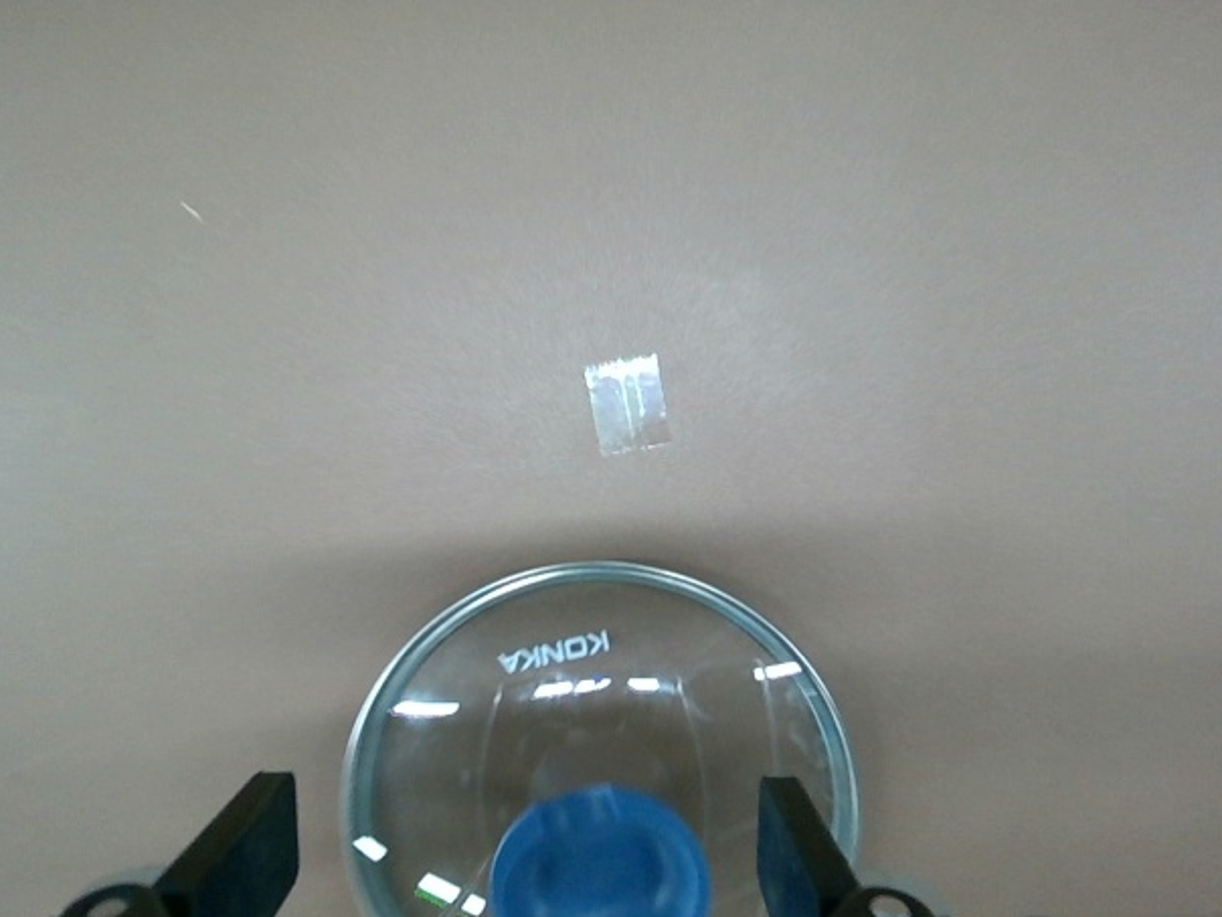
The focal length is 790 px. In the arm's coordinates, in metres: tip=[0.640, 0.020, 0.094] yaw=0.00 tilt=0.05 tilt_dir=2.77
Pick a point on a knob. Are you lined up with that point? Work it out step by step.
Knob: pixel (599, 877)
Where the gripper would land: (564, 656)
Offset right in the picture ≈ 0.012 m
Offset up in the picture ≈ -0.061 m
Picture right, in the arm's axes = (cos(yaw), sin(yaw)) = (cos(0.00), sin(0.00)) = (1.000, 0.000)
Picture up, in the arm's axes = (-sin(yaw), cos(yaw)) = (0.000, 1.000)
Move = offset right × picture right + offset up × picture up = 0.012 × (1.000, 0.000) + (-0.061) × (0.000, 1.000) = (0.012, -0.061) m
Target = tip + move = (0.640, 0.020) + (0.012, -0.061) = (0.652, -0.041) m
Distance to move = √(0.012² + (-0.061)²) = 0.062 m
Lined up (within 0.02 m)? 0.062 ≥ 0.02, so no
